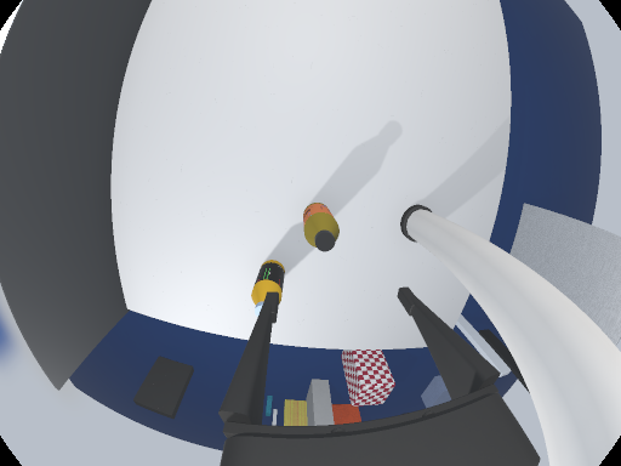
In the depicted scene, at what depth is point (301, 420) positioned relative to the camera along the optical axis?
175.9 cm

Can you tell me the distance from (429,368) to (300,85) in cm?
271.8

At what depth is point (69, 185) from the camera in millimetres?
305

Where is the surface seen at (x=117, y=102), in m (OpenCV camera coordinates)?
(-0.513, -0.346, 0.388)

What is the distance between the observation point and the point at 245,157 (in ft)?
1.532

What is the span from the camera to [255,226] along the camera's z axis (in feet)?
1.680

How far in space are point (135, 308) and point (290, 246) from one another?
1.860 ft

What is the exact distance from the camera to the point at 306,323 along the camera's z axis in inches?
23.43

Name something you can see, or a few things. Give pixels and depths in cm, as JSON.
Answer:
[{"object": "bottle", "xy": [320, 225], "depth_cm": 36.2}]

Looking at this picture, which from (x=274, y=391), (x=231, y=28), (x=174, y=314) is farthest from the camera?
(x=274, y=391)

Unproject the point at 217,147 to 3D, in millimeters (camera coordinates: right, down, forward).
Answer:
(-204, -188, 457)

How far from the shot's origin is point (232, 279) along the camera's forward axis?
0.548 meters

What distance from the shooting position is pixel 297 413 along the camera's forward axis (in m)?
1.841

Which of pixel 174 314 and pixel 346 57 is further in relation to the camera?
pixel 174 314

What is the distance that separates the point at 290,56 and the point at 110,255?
2.318 ft

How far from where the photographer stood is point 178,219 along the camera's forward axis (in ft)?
1.633

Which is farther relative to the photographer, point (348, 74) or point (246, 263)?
point (246, 263)

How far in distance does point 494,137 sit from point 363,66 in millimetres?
416
